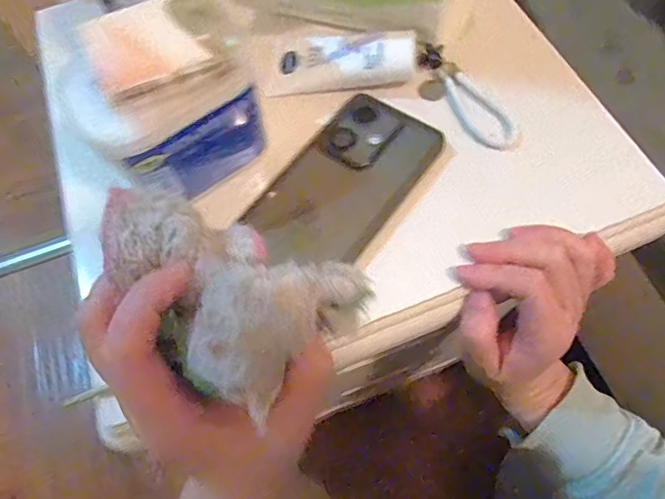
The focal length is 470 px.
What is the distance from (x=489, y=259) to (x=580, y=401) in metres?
0.135

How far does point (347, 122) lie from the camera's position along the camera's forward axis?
33.1 centimetres

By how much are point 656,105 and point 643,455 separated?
36.0 cm

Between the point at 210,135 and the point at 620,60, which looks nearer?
the point at 210,135

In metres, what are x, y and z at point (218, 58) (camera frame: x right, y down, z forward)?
(-0.061, -0.102, 0.251)

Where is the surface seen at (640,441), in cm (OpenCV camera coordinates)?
(21.5, 13.3, 32.8)

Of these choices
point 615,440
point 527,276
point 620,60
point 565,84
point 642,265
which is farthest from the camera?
point 620,60

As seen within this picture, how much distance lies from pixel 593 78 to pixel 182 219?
513mm

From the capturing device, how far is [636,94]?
0.501 m

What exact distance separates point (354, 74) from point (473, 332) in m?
0.200

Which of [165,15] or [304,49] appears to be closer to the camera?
[165,15]

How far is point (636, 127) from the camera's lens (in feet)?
1.703

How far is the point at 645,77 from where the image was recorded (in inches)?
19.10

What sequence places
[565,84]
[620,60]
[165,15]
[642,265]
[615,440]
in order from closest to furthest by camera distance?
[165,15], [615,440], [565,84], [642,265], [620,60]

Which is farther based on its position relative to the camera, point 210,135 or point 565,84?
point 565,84

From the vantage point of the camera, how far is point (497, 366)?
0.980 feet

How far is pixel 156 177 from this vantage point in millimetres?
281

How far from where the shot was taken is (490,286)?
28.2cm

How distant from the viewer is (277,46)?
14.94 inches

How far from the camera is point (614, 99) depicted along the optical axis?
52.0 centimetres

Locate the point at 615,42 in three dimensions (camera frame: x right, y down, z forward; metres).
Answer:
(0.297, -0.217, 0.493)

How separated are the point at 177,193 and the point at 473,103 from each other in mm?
220
